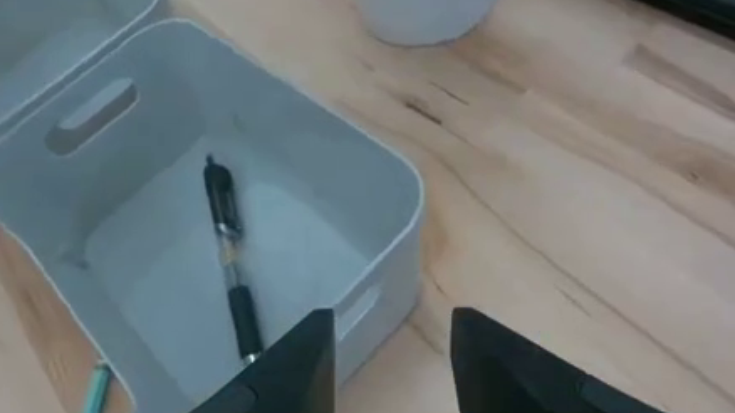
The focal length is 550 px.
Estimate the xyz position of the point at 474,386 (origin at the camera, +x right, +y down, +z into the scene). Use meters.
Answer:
(0.018, 0.030, 0.091)

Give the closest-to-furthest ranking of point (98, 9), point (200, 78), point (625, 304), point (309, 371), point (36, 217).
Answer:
point (309, 371) → point (625, 304) → point (36, 217) → point (200, 78) → point (98, 9)

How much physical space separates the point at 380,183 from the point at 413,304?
0.060 meters

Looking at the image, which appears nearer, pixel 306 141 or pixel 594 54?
pixel 306 141

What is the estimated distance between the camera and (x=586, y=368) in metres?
0.236

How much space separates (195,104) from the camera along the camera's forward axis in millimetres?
327

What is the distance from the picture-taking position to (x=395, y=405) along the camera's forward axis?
0.240 meters

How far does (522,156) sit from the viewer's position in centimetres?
30.0

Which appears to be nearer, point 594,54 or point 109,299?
point 109,299

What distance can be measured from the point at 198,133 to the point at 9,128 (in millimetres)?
104

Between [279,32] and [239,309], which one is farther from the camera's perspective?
[279,32]

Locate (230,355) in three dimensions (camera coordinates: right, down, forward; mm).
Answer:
(-68, 74, 263)

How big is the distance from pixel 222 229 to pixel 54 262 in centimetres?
8.5

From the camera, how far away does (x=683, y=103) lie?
0.301 metres

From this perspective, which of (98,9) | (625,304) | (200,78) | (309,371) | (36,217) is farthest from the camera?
(98,9)

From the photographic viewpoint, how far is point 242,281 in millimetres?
283

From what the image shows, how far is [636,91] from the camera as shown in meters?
0.310

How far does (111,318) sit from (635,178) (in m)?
0.274

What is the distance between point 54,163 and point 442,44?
9.49 inches

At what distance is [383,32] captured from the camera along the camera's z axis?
364mm

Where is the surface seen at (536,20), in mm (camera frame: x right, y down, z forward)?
(106, -116, 354)

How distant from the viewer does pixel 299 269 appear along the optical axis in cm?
28.1

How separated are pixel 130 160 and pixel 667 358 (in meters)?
0.294
